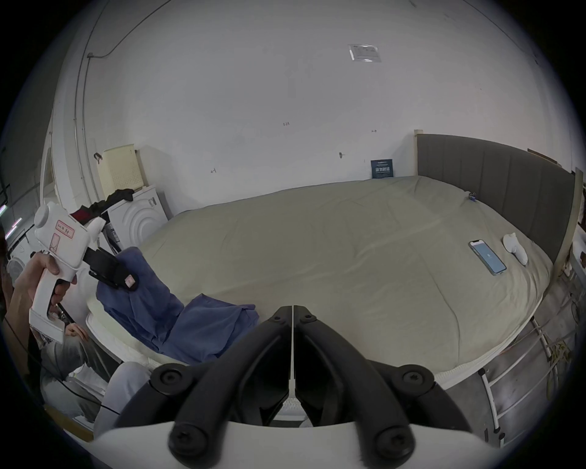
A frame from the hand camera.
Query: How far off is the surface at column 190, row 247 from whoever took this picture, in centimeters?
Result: 67.0 centimeters or so.
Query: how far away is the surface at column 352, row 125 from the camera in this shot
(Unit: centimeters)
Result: The surface at column 352, row 125 sits about 100.6 centimeters away.
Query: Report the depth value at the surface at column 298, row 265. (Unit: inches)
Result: Looks like 17.7 inches.
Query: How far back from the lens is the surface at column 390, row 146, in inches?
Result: 40.8 inches from the camera.
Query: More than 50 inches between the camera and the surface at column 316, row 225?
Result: no
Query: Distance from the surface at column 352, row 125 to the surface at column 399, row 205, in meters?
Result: Looks like 0.738 meters.
